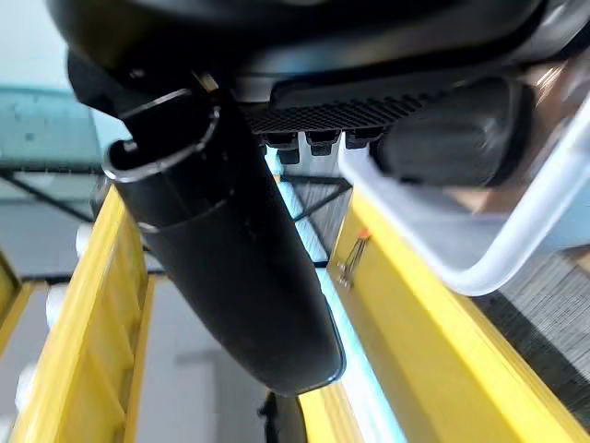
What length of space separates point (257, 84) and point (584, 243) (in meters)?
0.444

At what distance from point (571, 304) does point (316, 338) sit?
0.805 metres

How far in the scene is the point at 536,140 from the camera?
0.325m

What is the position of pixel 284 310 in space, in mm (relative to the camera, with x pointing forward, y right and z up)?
(66, -2, -19)

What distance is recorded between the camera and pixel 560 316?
2.027 ft

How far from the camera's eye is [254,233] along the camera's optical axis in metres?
0.058

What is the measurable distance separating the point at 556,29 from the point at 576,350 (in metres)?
0.829

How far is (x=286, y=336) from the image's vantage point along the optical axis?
0.070 metres

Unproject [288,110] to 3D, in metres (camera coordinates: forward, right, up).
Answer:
(0.075, -0.001, 0.033)

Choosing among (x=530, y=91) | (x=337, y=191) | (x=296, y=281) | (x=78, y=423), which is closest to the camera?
(x=296, y=281)

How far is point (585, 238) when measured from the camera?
31.8cm

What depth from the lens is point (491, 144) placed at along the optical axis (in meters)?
0.357

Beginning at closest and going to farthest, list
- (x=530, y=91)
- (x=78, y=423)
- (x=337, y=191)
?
(x=530, y=91)
(x=78, y=423)
(x=337, y=191)

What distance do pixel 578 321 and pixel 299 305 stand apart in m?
0.816

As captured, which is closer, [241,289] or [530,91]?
[241,289]

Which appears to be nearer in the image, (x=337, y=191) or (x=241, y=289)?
(x=241, y=289)

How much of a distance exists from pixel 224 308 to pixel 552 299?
2.766ft

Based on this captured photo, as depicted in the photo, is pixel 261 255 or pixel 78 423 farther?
pixel 78 423

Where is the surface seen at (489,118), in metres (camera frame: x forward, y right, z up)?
(0.357, 0.252, 0.145)

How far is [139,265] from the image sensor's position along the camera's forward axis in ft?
2.317

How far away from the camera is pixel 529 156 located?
1.096 ft

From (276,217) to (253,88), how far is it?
0.028m

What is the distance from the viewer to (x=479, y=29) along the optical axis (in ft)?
0.153
